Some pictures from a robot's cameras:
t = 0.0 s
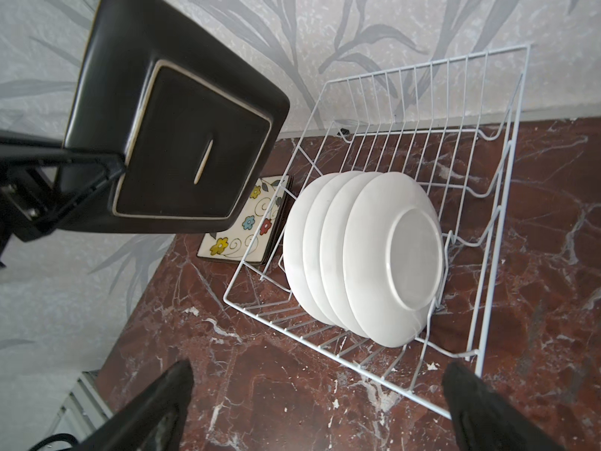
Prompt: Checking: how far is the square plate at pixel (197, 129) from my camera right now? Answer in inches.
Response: 9.5 inches

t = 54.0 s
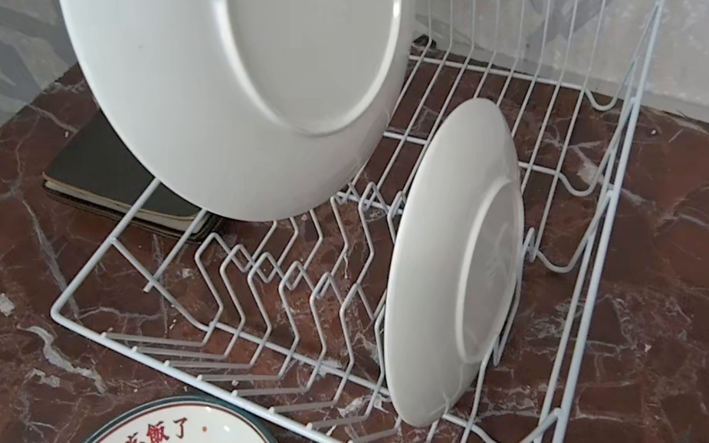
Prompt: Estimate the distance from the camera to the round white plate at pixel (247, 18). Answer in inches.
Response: 7.7 inches

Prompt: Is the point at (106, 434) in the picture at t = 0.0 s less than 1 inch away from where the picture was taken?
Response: No

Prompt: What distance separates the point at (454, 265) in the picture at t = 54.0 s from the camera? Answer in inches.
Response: 11.0 inches

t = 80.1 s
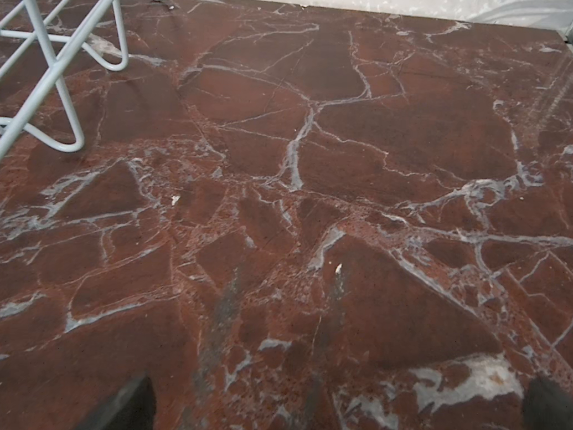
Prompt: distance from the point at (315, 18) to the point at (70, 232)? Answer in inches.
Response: 10.7 inches

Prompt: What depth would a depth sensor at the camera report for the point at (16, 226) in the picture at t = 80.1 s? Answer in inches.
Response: 8.6 inches

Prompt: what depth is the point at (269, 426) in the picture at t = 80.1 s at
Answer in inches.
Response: 6.5 inches

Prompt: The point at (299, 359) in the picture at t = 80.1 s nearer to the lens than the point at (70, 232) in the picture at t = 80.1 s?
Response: Yes

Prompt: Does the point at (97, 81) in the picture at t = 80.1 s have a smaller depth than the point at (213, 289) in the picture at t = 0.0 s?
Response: Yes

